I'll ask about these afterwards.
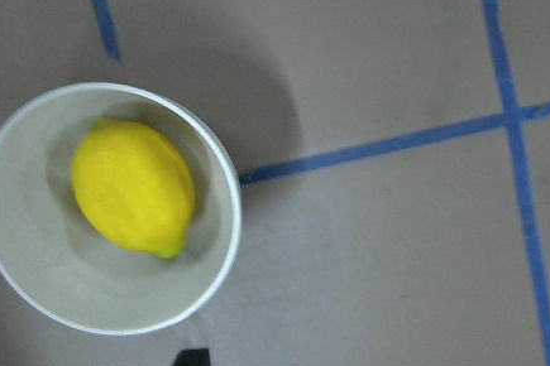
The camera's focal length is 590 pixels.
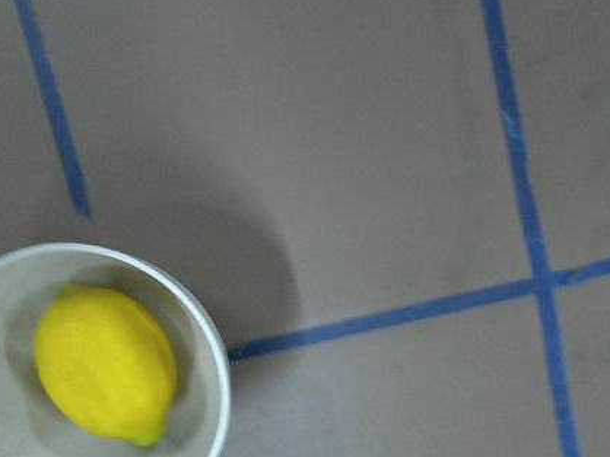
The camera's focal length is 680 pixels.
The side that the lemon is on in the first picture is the left.
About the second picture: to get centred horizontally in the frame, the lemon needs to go right.
